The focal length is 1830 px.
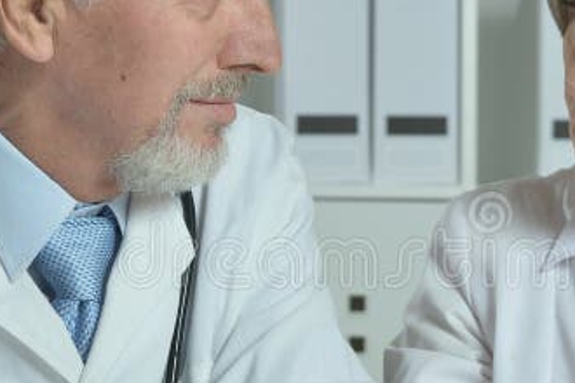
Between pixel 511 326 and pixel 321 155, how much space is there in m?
0.92

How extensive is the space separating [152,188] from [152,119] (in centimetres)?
6

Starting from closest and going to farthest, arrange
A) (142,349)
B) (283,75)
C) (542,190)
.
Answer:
(142,349), (542,190), (283,75)

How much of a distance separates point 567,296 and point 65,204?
47 centimetres

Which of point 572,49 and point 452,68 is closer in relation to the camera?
point 572,49

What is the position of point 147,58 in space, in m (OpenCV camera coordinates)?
(-0.12, -0.11, 1.52)

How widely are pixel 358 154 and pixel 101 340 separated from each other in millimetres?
1122

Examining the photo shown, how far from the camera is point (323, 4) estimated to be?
2.53 m

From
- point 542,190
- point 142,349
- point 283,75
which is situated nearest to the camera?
point 142,349

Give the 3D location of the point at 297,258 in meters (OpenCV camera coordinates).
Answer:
(0.01, 0.06, 1.61)

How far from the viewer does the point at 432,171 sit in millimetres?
2559

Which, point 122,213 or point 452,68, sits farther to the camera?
point 452,68

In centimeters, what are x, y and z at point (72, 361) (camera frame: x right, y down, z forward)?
(-17, 14, 146)

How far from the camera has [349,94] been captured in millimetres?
2544

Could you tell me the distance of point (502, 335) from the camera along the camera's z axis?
1.65 meters

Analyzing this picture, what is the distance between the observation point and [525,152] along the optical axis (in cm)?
268

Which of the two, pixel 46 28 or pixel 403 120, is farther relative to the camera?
pixel 403 120

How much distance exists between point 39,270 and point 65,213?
53 mm

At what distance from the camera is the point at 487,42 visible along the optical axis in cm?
289

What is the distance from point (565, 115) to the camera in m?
2.54

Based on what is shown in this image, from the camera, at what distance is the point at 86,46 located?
1541 mm

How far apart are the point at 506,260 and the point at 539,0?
935 mm

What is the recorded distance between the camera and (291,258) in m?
1.61
